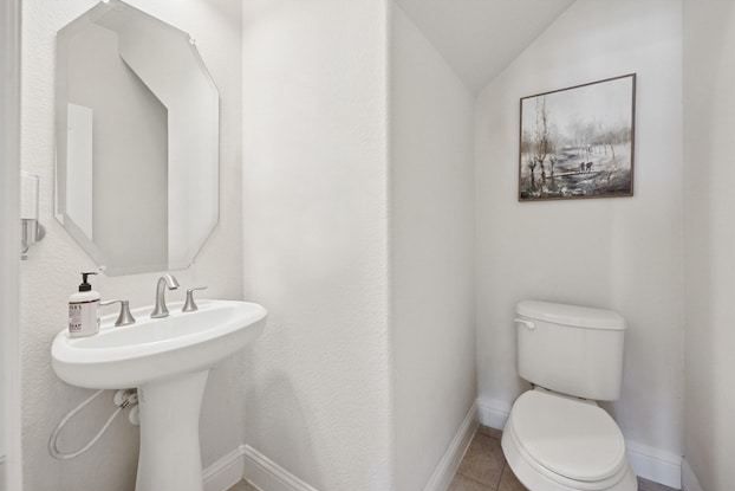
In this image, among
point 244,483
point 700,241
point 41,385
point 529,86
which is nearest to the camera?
point 41,385

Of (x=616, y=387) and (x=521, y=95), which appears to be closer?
(x=616, y=387)

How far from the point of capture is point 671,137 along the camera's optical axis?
1262 mm

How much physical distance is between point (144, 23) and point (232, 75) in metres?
0.31

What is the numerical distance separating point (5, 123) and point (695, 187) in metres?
1.80

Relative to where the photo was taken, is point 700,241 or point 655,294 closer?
point 700,241

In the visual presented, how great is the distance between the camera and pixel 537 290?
156cm

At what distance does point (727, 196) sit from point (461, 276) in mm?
920

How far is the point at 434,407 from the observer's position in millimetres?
1199

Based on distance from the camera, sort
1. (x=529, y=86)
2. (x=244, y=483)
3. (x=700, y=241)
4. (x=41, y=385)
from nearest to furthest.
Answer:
(x=41, y=385) → (x=700, y=241) → (x=244, y=483) → (x=529, y=86)

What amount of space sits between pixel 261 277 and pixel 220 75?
33.6 inches

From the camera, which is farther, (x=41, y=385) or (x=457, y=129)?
(x=457, y=129)

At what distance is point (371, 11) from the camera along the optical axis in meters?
0.93

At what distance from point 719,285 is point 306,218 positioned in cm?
139

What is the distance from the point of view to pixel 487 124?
5.44ft

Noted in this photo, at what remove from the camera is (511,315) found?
1.63 metres

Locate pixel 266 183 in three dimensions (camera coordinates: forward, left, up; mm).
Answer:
(1228, 412, 252)

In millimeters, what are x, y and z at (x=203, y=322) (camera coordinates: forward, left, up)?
(1036, 562, -264)

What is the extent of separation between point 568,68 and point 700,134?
2.06 ft

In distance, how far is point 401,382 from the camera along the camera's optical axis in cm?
97

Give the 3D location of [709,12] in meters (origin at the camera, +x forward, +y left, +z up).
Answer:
(1.02, -1.17, 0.80)

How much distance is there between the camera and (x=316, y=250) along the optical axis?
1.08 metres

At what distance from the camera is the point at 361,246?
0.98 metres
